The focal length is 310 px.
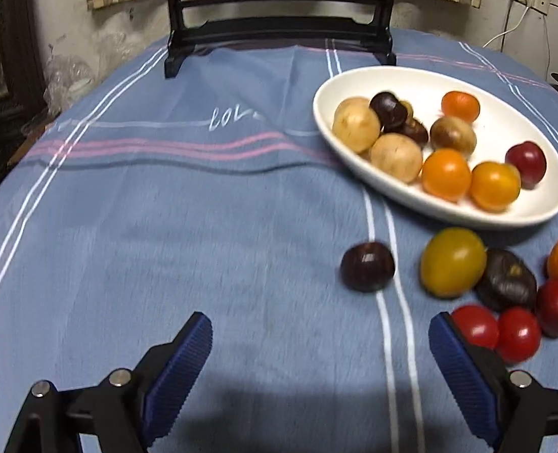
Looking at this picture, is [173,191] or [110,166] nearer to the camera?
[173,191]

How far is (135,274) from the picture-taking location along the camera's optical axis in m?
0.183

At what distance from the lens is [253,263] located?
0.609 ft

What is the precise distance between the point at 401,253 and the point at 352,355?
2.91 inches

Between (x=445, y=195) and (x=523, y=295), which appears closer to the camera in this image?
(x=523, y=295)

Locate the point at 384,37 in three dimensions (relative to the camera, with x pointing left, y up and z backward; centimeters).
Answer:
(-15.9, 30.6, -41.3)

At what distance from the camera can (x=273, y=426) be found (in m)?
0.124

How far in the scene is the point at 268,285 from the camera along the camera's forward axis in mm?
176

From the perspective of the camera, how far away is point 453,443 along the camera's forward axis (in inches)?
4.24

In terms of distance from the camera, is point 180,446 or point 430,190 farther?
point 430,190

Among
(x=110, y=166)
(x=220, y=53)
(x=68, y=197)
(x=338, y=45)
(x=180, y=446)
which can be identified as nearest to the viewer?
(x=180, y=446)

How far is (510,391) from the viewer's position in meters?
0.056

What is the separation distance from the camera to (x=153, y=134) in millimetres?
285

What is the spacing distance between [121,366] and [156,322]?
34 mm

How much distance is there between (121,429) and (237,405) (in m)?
0.090

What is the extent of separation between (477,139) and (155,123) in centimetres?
34.3

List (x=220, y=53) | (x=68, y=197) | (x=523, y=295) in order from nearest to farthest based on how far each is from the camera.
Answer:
(x=523, y=295)
(x=68, y=197)
(x=220, y=53)

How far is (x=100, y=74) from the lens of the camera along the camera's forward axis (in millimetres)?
1095

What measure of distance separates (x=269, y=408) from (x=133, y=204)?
0.570ft

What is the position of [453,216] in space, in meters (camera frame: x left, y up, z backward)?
(-0.107, 0.007, -0.171)

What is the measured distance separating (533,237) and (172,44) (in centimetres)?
51.7

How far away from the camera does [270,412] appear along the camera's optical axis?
129 mm

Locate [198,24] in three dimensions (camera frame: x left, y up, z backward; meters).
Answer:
(0.329, 0.754, -0.966)
